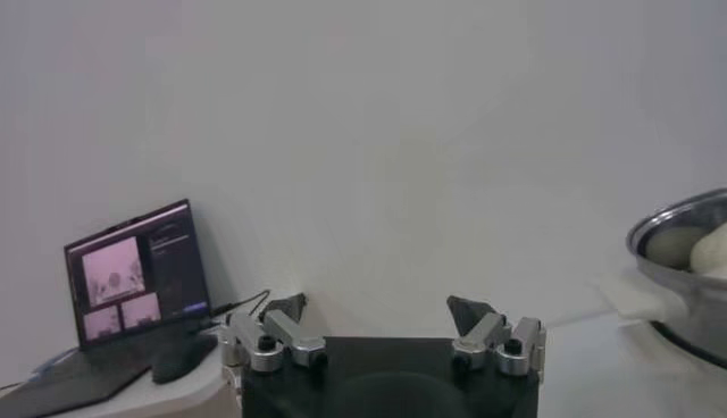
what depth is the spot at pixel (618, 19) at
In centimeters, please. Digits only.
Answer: 58.4
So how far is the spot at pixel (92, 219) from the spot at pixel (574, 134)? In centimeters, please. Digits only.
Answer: 101.5
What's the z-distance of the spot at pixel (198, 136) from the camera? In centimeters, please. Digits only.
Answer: 76.8
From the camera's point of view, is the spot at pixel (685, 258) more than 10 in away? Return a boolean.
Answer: true
